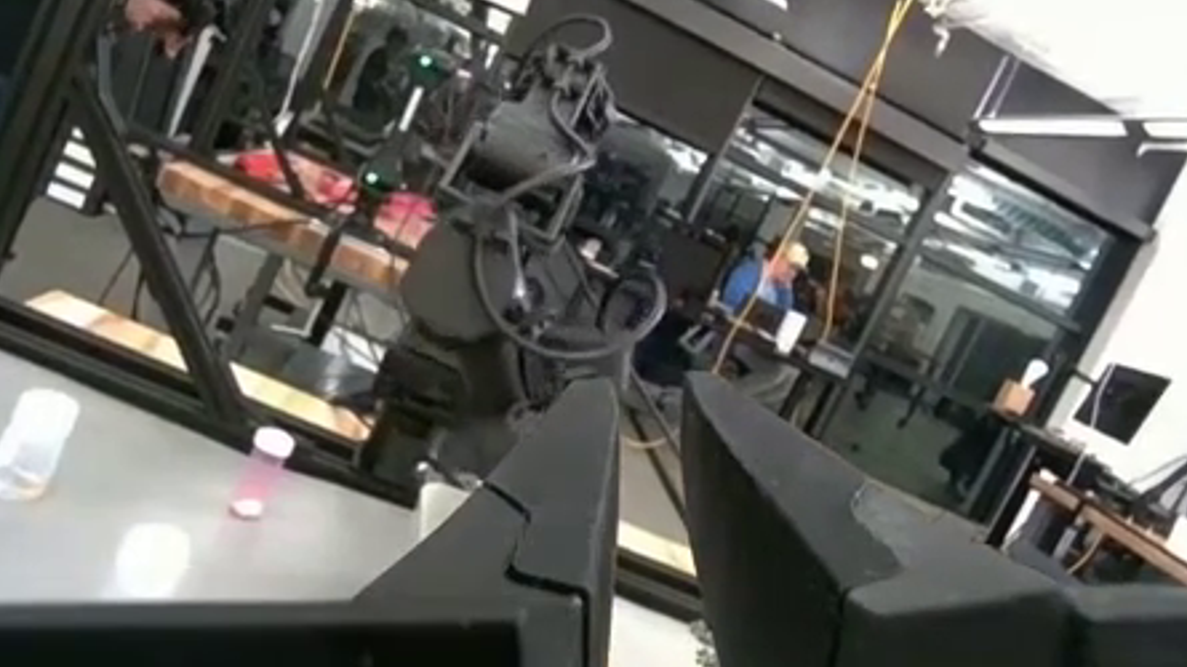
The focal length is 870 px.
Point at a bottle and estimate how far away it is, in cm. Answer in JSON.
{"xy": [44, 412], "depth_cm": 51.5}
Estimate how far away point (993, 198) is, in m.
4.843
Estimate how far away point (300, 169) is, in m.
2.003
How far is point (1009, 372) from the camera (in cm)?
492.4
